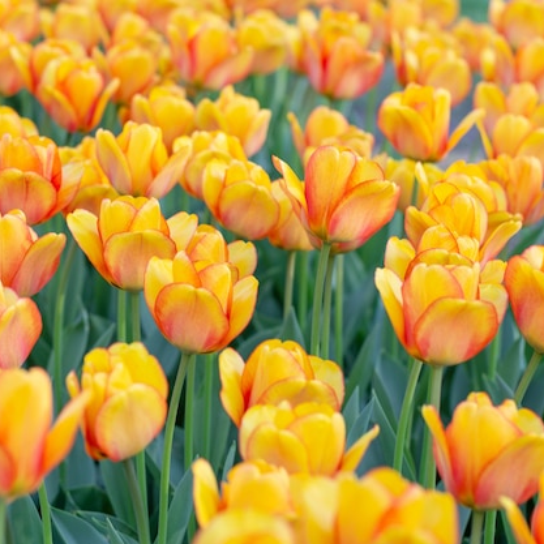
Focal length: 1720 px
the green stem at [437, 406] distance to camera = 39.6 inches
